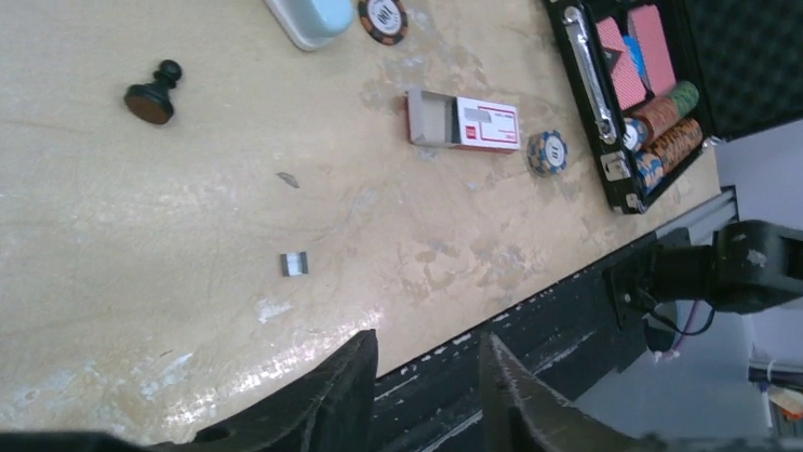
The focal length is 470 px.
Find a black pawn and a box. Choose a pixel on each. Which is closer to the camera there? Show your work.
Black pawn: at (147, 102), depth ≈ 21.9 cm
Box: at (453, 121), depth ≈ 35.5 cm
Depths: 21.9 < 35.5
Closer to the camera: black pawn
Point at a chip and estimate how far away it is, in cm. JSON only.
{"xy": [389, 27], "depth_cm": 32.7}
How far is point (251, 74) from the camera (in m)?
0.268
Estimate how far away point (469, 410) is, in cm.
36.2
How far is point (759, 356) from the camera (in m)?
0.753
